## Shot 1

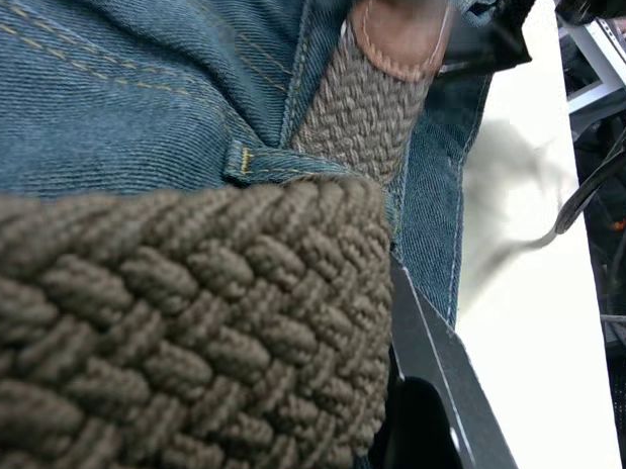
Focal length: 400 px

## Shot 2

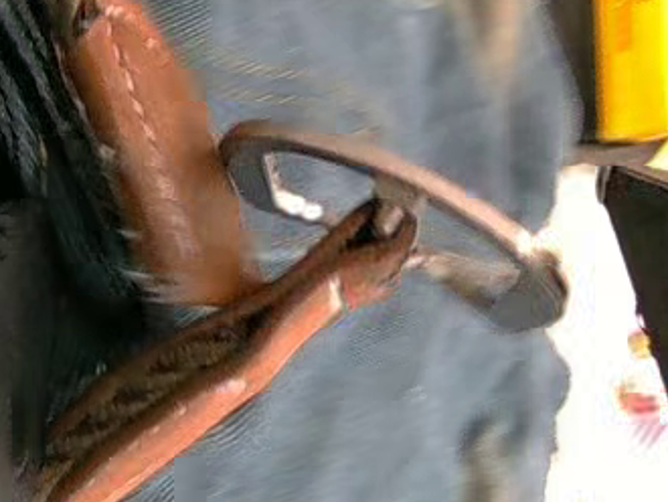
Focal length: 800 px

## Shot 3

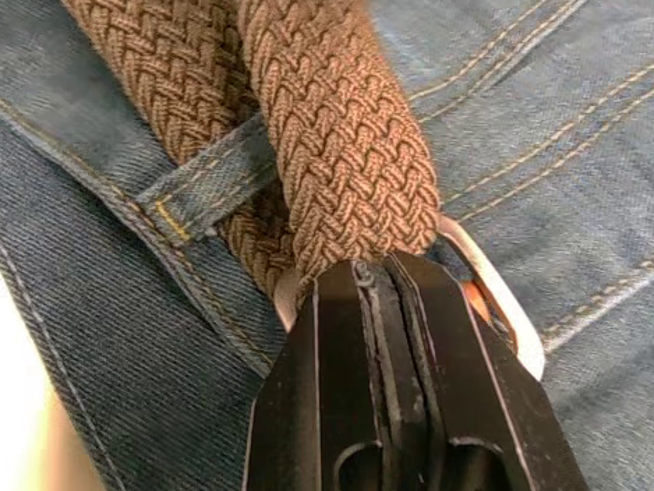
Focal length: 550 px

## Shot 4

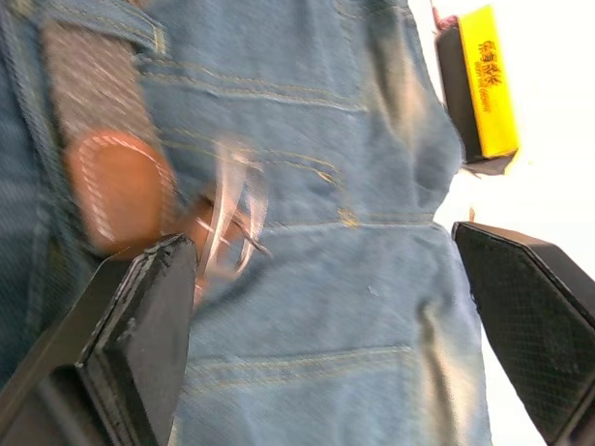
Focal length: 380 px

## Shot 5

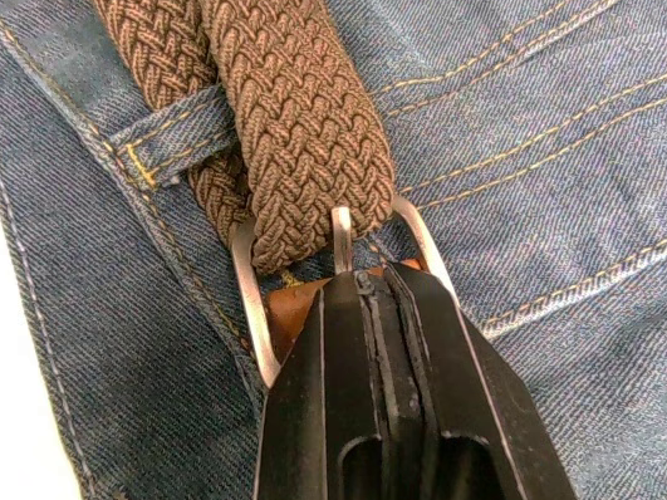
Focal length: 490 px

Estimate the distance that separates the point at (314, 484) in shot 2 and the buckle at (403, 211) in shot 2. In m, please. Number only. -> 0.12
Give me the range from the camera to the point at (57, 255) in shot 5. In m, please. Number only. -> 0.12
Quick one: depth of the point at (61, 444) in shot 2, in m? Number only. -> 0.09
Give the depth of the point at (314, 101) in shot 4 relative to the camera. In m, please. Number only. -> 0.24
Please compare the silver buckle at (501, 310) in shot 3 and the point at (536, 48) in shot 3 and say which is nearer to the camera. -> silver buckle at (501, 310) in shot 3
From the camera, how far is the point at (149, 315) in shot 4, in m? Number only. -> 0.07
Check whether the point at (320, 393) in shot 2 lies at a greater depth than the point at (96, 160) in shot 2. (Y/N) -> Y
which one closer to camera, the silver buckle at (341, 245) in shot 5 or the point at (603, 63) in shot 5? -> silver buckle at (341, 245) in shot 5
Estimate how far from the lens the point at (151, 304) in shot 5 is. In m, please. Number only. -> 0.11
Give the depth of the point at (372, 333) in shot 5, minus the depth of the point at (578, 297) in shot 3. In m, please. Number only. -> -0.05
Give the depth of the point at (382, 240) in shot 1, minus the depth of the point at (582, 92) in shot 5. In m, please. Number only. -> -0.08
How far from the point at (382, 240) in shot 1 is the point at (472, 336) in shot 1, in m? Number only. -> 0.11
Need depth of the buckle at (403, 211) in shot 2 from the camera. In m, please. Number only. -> 0.09
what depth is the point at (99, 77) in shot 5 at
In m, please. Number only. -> 0.12
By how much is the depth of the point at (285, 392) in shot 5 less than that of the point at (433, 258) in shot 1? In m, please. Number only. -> 0.07
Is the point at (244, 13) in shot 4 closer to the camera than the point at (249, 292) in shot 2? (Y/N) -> N
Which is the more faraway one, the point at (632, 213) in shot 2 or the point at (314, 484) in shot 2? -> point at (314, 484) in shot 2
